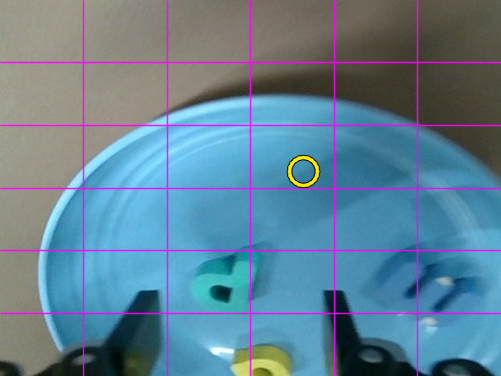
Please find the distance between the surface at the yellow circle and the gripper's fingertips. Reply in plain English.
Something like 5.6 centimetres.
